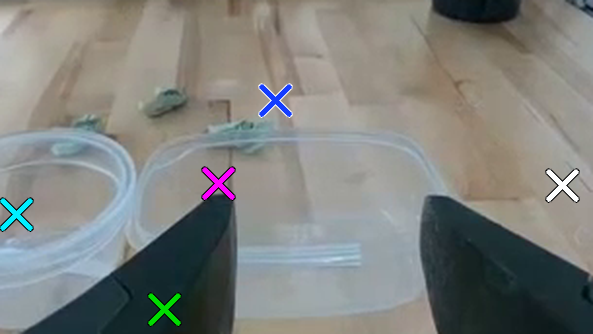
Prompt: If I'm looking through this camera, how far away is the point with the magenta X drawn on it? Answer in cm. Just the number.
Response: 42.4

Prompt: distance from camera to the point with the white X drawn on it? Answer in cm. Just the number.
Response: 42.6

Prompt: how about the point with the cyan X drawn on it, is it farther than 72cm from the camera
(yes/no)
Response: no

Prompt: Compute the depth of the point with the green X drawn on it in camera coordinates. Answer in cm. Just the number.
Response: 6.7

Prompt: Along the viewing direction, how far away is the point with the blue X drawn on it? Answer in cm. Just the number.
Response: 53.1

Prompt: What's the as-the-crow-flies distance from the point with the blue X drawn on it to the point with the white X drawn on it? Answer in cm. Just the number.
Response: 23.2

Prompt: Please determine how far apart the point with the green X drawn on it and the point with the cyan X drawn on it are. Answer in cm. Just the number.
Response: 37.2

